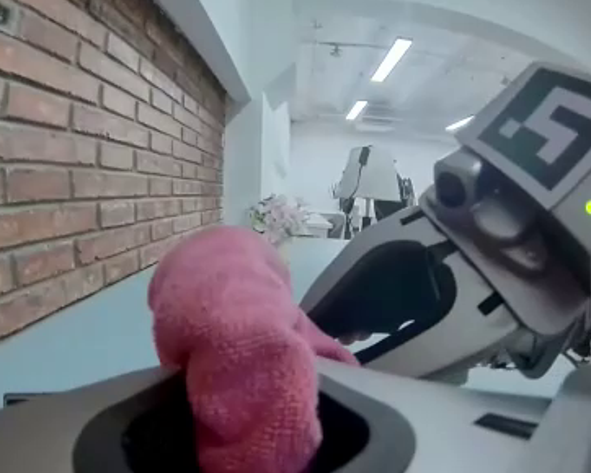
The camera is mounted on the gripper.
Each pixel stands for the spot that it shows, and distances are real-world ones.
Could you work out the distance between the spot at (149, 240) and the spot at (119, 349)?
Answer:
34.9cm
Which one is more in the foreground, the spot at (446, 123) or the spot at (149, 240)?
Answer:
the spot at (149, 240)
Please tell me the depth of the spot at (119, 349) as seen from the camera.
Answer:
24.4cm
